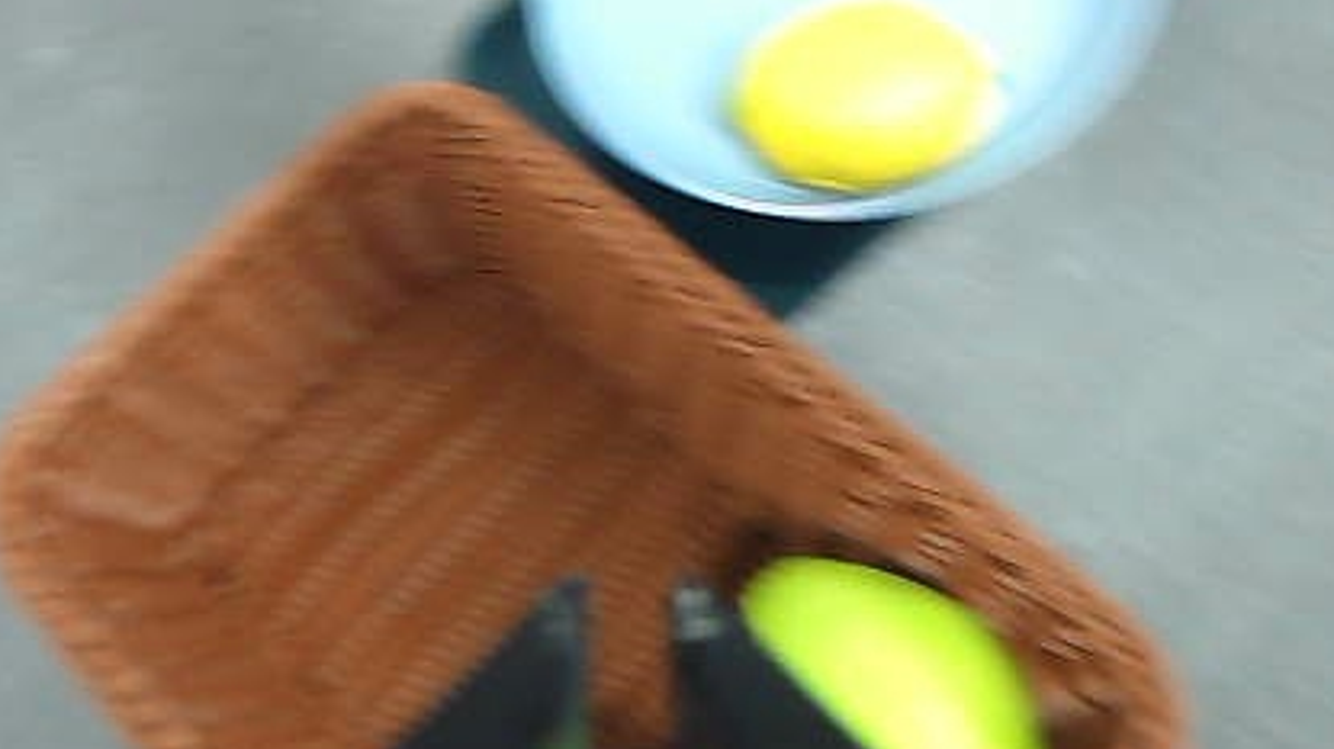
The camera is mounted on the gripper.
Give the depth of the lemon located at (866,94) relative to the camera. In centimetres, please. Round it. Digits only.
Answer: 42
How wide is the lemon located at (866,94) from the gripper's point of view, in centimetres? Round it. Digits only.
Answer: 7
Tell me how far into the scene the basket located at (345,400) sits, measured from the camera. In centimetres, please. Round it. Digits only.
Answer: 47
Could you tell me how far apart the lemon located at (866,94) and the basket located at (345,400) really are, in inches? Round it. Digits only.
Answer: 8
